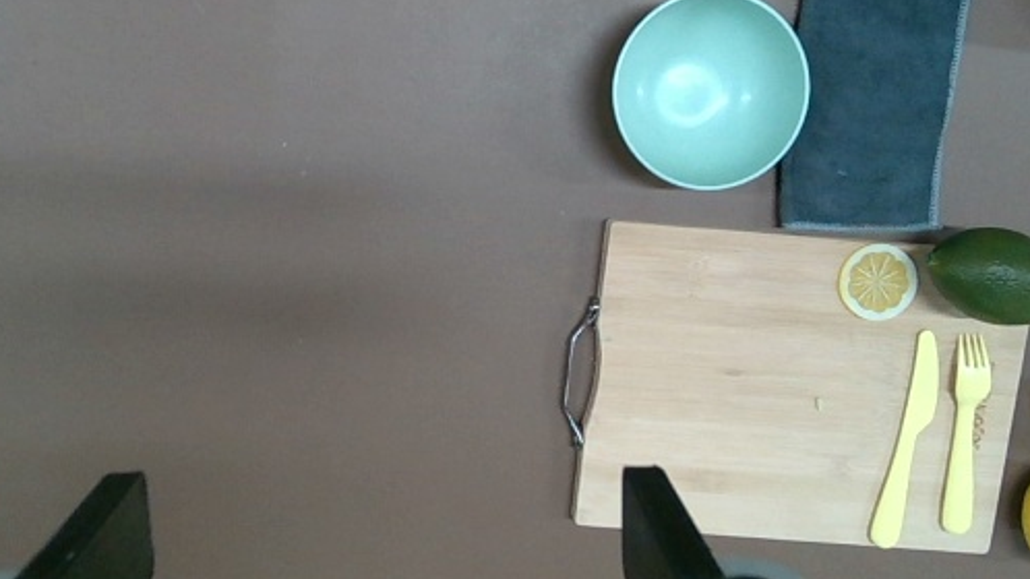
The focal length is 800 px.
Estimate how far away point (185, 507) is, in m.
0.611
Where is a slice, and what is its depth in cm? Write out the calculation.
Pixel: (880, 278)
Opposite edges: (838, 282), (917, 282)
Size in pixels = 917 − 838 = 79 px
Actual size ≈ 6.0 cm
Distance = focal length × actual size / size in pixels = 800 × 6.0 / 79 = 60.8 cm
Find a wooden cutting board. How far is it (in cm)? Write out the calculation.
Pixel: (741, 381)
Opposite edges: (596, 372), (1015, 402)
Size in pixels = √((1015 − 596)² + (402 − 372)²) = 420 px
Actual size ≈ 32.7 cm
Distance = focal length × actual size / size in pixels = 800 × 32.7 / 420 = 62.3 cm
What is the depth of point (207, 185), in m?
0.583
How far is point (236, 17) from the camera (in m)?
0.570
